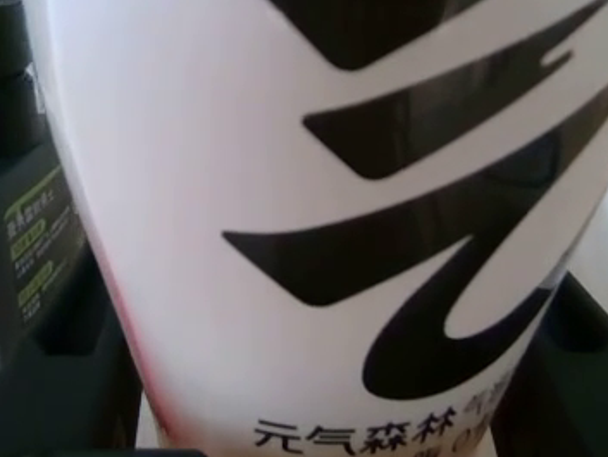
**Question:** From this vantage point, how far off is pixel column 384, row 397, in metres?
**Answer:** I'd say 0.071 m.

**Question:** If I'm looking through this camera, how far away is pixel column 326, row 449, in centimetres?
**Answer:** Roughly 7.5 cm from the viewpoint.

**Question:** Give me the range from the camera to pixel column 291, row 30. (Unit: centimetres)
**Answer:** Its depth is about 4.5 cm.

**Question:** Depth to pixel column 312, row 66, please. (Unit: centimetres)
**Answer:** 4.7 cm from the camera.

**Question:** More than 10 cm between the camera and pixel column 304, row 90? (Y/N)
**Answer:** N

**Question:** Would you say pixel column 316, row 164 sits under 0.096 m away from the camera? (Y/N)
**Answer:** Y

